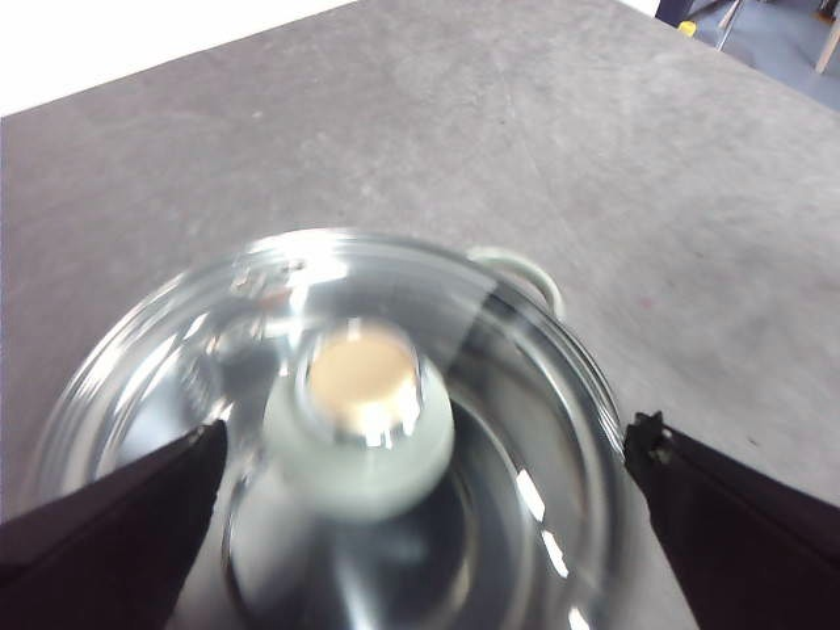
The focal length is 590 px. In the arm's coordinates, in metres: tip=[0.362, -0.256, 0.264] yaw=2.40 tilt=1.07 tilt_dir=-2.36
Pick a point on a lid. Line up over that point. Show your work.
Lid: at (365, 364)
Spot straight below the gripper: below the picture
Error right in the picture ≈ -0.017 m
Error up in the picture ≈ 0.062 m
Picture right, in the arm's axes = (cos(yaw), sin(yaw)) = (cos(2.40), sin(2.40)) = (-0.737, 0.675)
Picture up, in the arm's axes = (-sin(yaw), cos(yaw)) = (-0.675, -0.737)
Move = error right · picture right + error up · picture up = -0.017 · (-0.737, 0.675) + 0.062 · (-0.675, -0.737) = (-0.029, -0.057) m
Goal = tip + move = (0.362, -0.256) + (-0.029, -0.057) = (0.333, -0.313) m
Distance to move = √((-0.029)² + (-0.057)²) = 0.064 m
Lined up before moving (within 0.02 m)? 0.064 ≥ 0.02, so no
